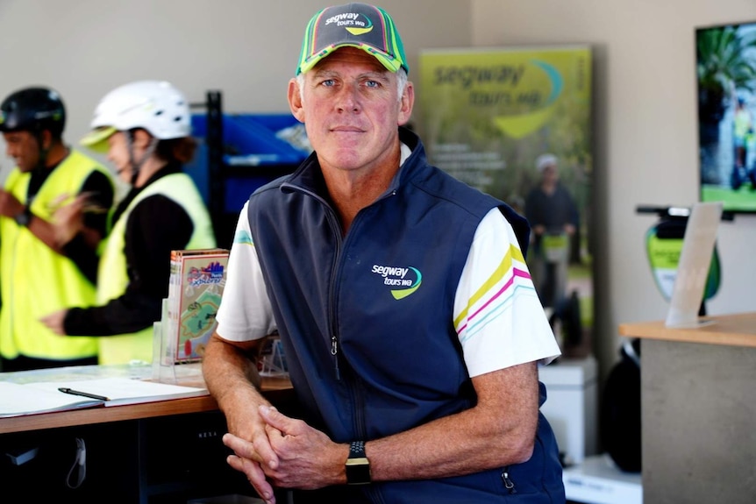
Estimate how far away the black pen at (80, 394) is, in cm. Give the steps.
Edge pixels: (57, 388), (108, 399)
True size across the line of sight: about 7.9 cm
Size in pixels = sqrt((108 - 57)^2 + (399 - 388)^2) = 52 px
Focal length: about 1790 px
Distance from the camera = focal length * true size / size in pixels = 1790 * 7.9 / 52 = 271.9 cm
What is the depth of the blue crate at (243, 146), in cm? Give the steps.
Edge pixels: (187, 164), (299, 163)
True size across the line of sight: about 31.9 cm
Size in pixels = sqrt((299 - 187)^2 + (164 - 163)^2) = 112 px
Distance from the camera = focal length * true size / size in pixels = 1790 * 31.9 / 112 = 509.8 cm
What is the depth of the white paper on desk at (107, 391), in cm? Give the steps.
Edge pixels: (42, 388), (203, 388)
True size across the line of sight: about 25.0 cm
Size in pixels = 203 - 42 = 161 px
Distance from the camera = focal length * true size / size in pixels = 1790 * 25.0 / 161 = 278.0 cm
